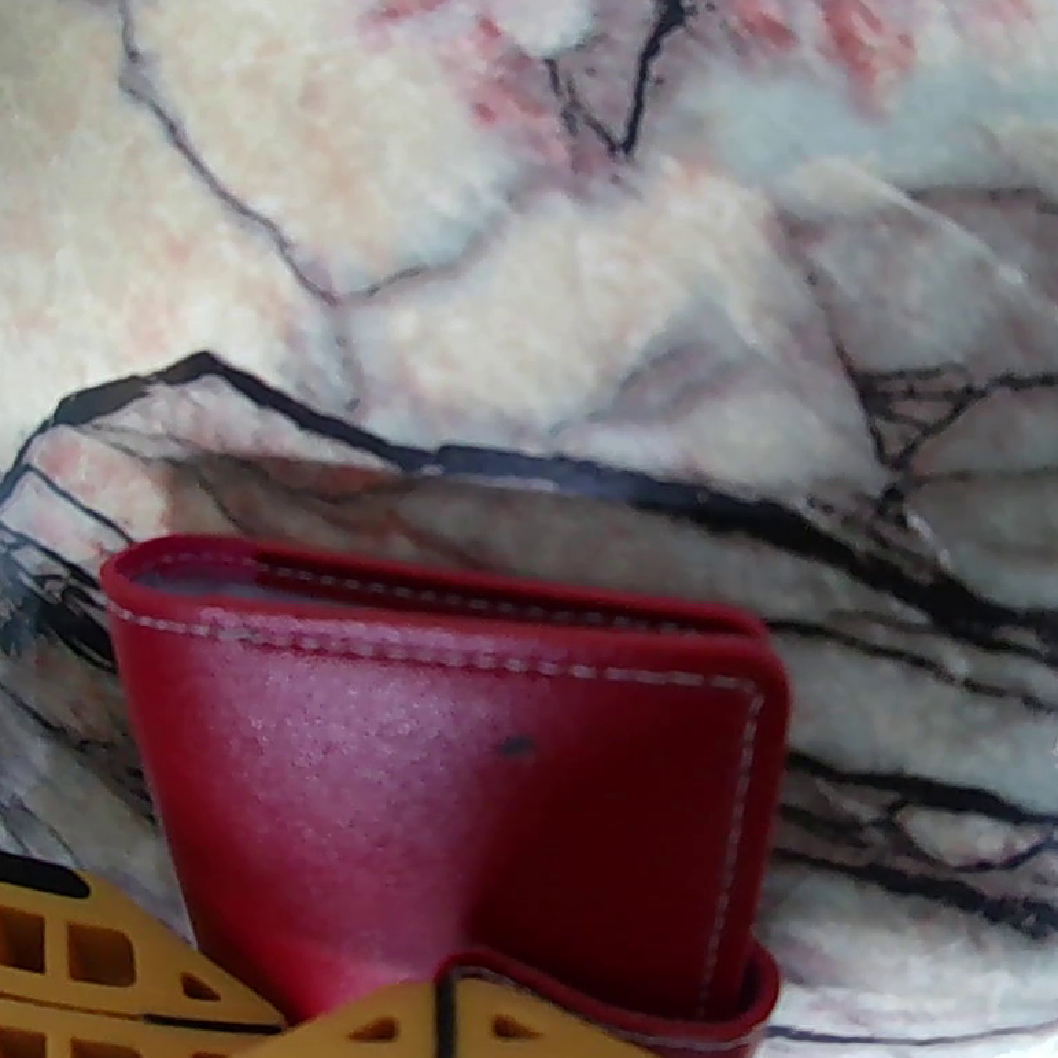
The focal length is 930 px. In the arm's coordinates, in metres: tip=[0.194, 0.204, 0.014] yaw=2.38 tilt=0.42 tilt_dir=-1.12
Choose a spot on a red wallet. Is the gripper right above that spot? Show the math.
Red wallet: pixel (402, 773)
Spot straight below the gripper: (481, 936)
Offset right in the image ≈ -0.008 m
Offset up in the image ≈ 0.021 m
Image right, in the arm's axes = (cos(yaw), sin(yaw)) = (cos(2.38), sin(2.38)) = (-0.724, 0.690)
Image up, in the arm's axes = (-sin(yaw), cos(yaw)) = (-0.690, -0.724)
Move = offset right × image right + offset up × image up = -0.008 × (-0.724, 0.690) + 0.021 × (-0.690, -0.724) = (-0.009, -0.021) m
Target = tip + move = (0.194, 0.204) + (-0.009, -0.021) = (0.185, 0.183) m
Distance to move = √((-0.009)² + (-0.021)²) = 0.023 m
Lined up (within 0.02 m)? 0.023 ≥ 0.02, so no
